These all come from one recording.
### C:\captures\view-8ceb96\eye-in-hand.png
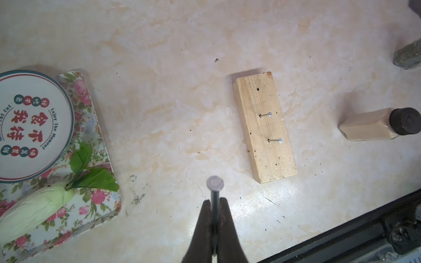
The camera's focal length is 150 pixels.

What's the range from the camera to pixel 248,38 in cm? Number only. 36
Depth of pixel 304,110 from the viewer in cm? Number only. 34
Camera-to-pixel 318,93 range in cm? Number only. 35
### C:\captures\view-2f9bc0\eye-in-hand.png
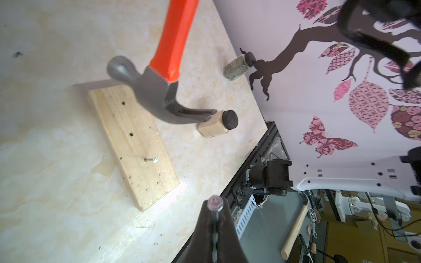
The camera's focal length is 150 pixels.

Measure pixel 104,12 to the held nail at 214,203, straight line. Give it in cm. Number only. 41
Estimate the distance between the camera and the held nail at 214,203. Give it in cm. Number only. 8
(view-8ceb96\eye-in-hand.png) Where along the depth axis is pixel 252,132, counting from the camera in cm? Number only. 29
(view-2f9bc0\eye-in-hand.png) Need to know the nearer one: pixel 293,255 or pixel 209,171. pixel 209,171
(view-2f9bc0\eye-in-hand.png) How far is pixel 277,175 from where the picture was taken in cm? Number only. 39
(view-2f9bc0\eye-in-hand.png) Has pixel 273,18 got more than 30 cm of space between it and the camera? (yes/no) Yes
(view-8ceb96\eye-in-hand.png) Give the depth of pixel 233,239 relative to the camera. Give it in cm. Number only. 6
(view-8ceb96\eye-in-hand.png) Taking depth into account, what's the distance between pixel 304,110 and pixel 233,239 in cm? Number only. 36
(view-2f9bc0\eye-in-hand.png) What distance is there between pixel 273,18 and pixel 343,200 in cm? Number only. 125
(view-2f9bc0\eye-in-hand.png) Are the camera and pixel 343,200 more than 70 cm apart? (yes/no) Yes
